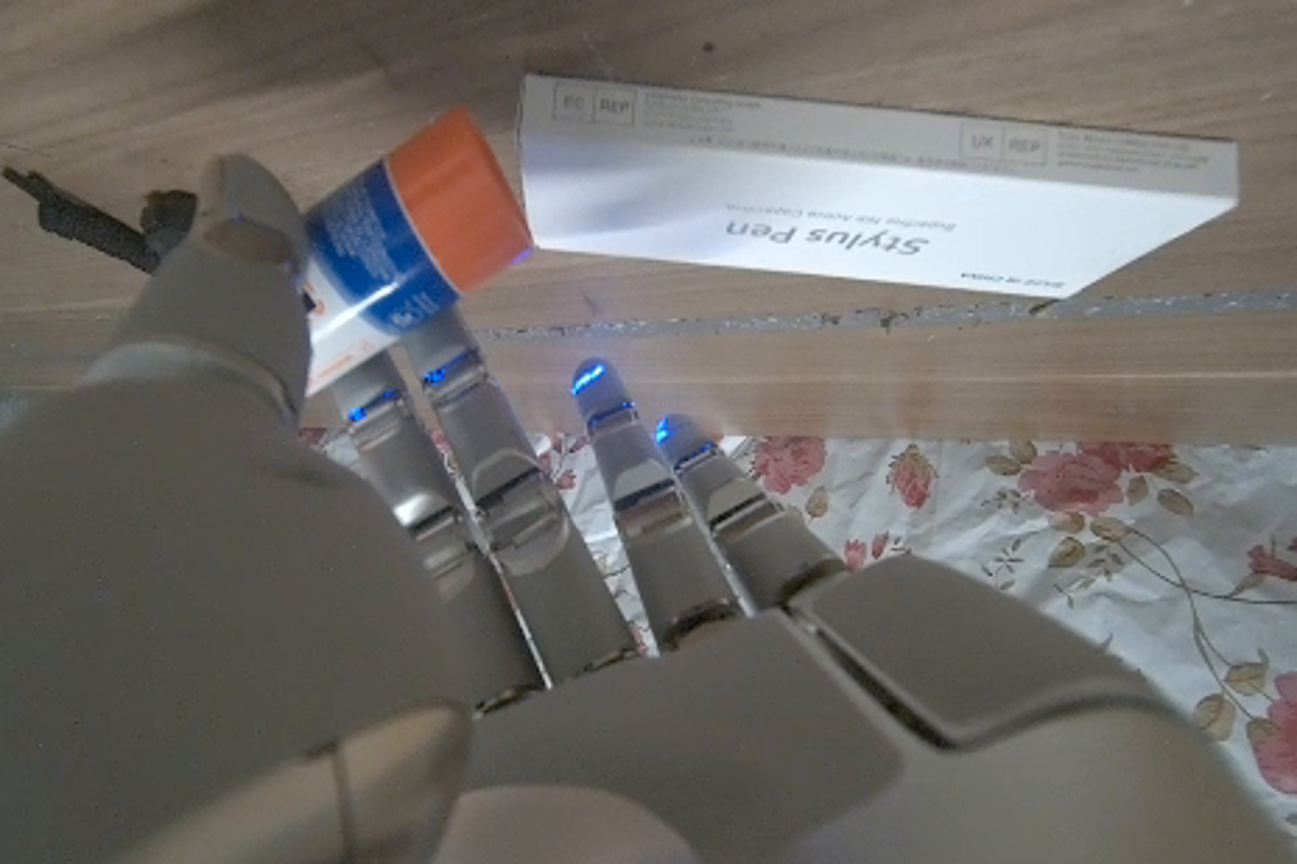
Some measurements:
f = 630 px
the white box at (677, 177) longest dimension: 18.5 centimeters
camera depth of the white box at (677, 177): 17.3 centimeters
